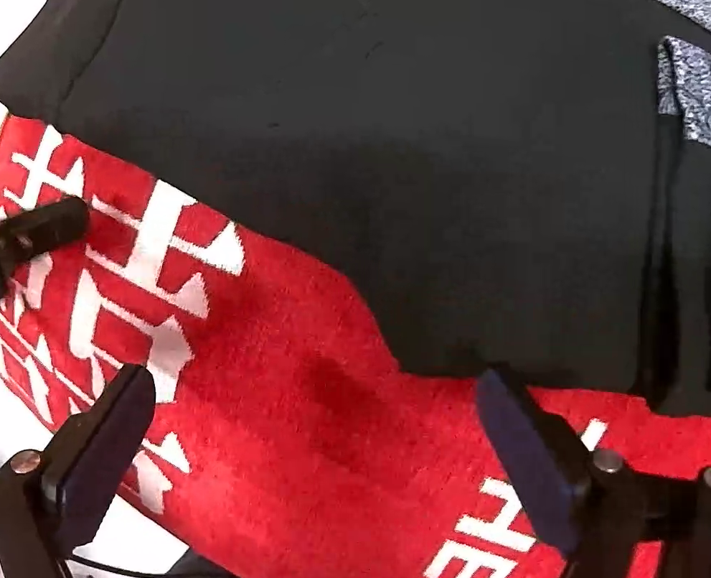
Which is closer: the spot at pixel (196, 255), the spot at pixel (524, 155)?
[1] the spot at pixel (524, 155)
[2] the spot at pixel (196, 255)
1
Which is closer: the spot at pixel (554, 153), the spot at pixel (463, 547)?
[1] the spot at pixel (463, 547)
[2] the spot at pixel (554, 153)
2
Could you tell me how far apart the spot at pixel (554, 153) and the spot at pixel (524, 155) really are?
1.2 cm
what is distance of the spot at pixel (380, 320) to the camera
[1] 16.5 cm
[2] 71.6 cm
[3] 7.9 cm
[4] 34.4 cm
1
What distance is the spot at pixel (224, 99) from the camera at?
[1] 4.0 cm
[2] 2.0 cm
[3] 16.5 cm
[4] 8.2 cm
3
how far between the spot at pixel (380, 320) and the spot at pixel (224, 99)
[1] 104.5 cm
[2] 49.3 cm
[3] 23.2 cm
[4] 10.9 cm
4
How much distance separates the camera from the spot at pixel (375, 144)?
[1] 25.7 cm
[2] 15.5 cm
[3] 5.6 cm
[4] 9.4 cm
2
